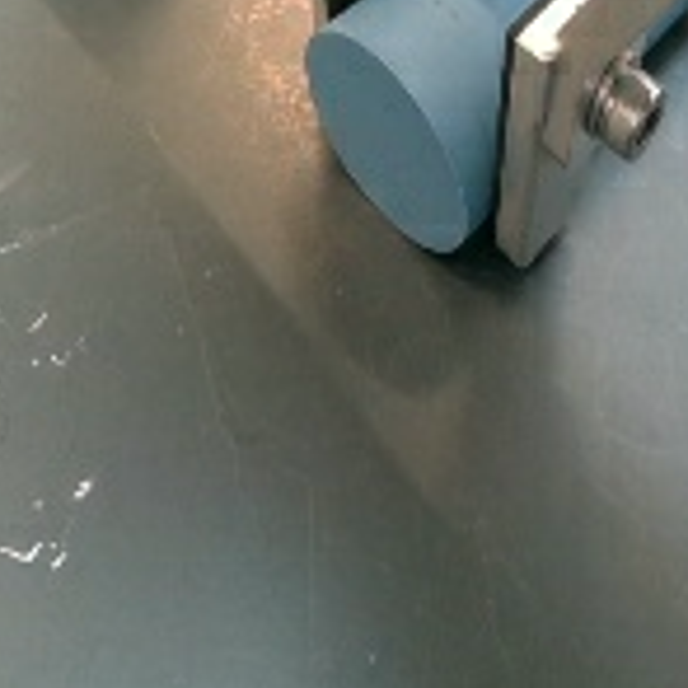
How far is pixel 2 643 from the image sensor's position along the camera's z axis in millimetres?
112

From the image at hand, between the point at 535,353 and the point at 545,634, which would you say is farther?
the point at 535,353

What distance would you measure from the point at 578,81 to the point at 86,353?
0.295 ft

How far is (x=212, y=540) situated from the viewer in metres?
0.118

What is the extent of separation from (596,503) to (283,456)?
52 mm

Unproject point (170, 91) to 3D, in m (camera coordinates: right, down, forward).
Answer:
(-0.038, -0.042, 0.160)

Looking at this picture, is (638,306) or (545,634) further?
(638,306)

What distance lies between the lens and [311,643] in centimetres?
11.1

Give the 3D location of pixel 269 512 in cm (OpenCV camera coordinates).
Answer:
(-1.2, 2.0, 11.9)

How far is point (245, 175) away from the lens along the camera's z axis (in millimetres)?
150

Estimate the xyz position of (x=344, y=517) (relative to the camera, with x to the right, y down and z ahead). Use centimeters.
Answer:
(0.0, 2.0, 11.9)

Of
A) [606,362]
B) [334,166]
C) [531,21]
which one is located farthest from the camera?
[334,166]

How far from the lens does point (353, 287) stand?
0.137 m

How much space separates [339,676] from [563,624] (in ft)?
0.112

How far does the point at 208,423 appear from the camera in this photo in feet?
0.414

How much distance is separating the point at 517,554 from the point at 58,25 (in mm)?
134

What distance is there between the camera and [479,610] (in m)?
0.112

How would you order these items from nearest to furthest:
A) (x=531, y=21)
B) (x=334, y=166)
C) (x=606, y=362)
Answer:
1. (x=531, y=21)
2. (x=606, y=362)
3. (x=334, y=166)

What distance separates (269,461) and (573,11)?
0.239 feet

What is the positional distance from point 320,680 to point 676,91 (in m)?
0.124

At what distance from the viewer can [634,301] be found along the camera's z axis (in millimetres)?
135

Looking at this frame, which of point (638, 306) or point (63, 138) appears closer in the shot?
point (638, 306)

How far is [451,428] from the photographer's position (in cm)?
12.5
